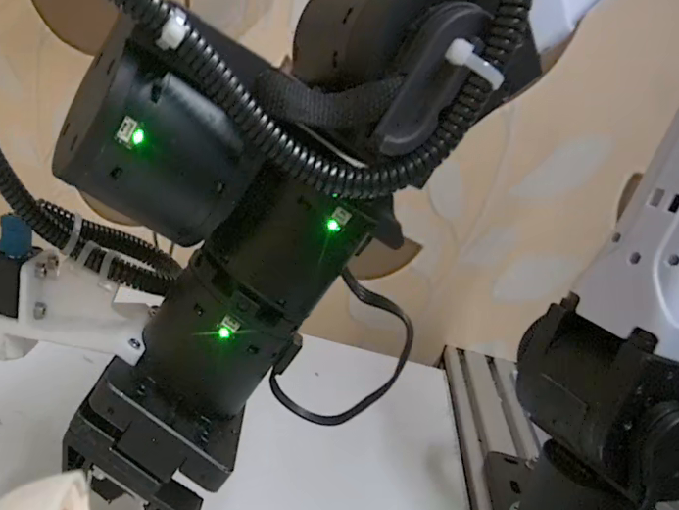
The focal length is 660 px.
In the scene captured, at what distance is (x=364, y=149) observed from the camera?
244 millimetres

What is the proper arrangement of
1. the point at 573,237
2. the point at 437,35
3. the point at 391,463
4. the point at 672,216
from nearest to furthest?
the point at 437,35 → the point at 672,216 → the point at 391,463 → the point at 573,237

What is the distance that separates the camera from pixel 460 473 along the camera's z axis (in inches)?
20.32

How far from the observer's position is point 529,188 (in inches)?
28.14

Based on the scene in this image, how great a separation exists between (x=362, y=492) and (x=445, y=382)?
22.2cm

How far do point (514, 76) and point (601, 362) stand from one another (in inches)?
6.94

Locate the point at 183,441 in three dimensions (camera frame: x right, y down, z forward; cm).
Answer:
(-6.2, 6.9, 24.7)

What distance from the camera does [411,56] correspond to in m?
0.239

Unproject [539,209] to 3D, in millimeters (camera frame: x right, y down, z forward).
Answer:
(183, -36, 720)

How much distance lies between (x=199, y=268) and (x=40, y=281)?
73 mm

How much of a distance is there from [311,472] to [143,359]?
0.234m

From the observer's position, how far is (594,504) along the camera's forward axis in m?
0.400

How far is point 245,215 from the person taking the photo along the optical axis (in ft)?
0.832

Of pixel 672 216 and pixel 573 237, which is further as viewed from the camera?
pixel 573 237

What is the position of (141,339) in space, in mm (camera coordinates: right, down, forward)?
(-87, 35, 274)

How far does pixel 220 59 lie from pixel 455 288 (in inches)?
21.53

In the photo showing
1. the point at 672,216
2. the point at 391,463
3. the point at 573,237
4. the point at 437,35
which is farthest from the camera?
the point at 573,237

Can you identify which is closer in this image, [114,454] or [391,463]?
[114,454]

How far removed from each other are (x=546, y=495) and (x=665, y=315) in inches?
4.96

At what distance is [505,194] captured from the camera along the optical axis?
71.7 centimetres

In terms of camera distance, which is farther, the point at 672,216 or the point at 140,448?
the point at 672,216

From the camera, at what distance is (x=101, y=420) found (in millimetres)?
245

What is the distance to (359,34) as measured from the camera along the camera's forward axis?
24.9 cm
